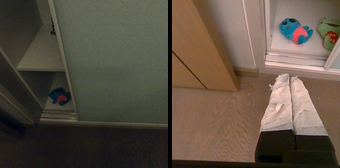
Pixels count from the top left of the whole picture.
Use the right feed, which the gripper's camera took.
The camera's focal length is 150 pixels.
Between the spot at (257, 19) and the blue toy at (295, 31), which is further from where the shot was taken?
Answer: blue toy at (295, 31)
From where the camera sits, does the spot at (186, 51) lie nearer than the spot at (325, 96)? Answer yes or no.
Answer: yes
distance from the green frog toy at (330, 32) to the spot at (186, 51)? (Unit: centimeters) Digits only.
Answer: 67.1
Roughly how far is the spot at (327, 90) from the blue toy at (295, 31) in the actual scene? (Unit: centimeters) Digits only.
Answer: 35.5
What's the camera depth reading for the green frog toy at (330, 32)? (Unit: centimeters) Digits only.
Answer: 75.0
Give me the depth of the spot at (216, 24). (Unit: centimeters) Digits only.
Answer: 55.0
Can you measure the spot at (257, 19) to the spot at (317, 99)? (Unit: centimeters) Digits only.
Answer: 49.7
